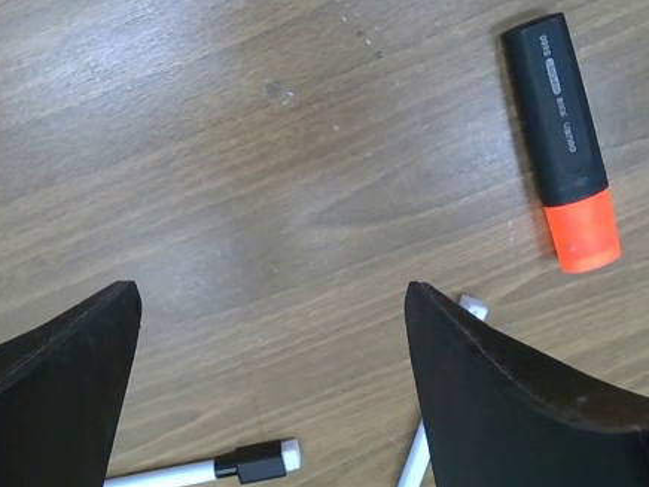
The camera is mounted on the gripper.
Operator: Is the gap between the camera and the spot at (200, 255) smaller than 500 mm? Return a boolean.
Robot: True
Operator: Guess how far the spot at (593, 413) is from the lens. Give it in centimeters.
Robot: 7
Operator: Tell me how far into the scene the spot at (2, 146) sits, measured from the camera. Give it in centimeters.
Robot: 22
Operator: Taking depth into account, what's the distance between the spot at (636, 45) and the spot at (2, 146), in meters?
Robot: 0.26
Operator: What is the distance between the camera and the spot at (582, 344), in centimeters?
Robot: 28
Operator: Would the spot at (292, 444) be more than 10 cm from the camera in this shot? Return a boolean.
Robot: True
